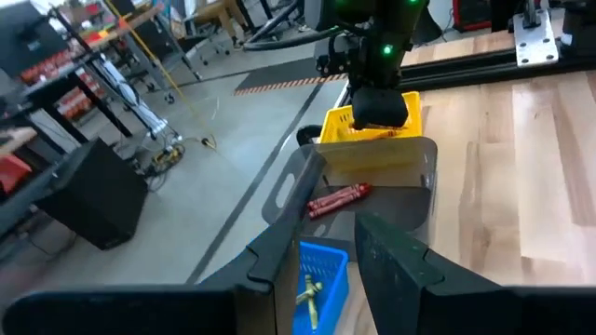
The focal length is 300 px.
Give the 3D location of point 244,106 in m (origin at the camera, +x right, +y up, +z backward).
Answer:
(-0.551, 0.624, -2.954)

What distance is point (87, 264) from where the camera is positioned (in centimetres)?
207.7

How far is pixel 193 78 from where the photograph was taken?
4.328 metres

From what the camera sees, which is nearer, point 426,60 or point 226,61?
point 426,60

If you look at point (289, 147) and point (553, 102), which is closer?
point (553, 102)

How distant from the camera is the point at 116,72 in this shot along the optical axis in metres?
2.912

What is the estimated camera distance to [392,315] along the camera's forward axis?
0.074 meters

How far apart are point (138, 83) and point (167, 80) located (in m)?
0.761

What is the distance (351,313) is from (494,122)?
0.338m

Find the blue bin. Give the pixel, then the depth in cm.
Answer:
[328, 265], 34.1 cm

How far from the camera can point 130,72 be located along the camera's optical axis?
4.201m

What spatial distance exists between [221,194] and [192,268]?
55.0cm

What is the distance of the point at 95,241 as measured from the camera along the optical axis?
202.4cm

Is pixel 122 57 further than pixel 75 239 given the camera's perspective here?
Yes

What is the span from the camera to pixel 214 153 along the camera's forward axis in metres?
2.515

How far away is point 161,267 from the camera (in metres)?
1.759

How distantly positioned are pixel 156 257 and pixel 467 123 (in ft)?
6.221

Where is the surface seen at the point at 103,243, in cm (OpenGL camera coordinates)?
(-135.1, -50.2, -205.2)
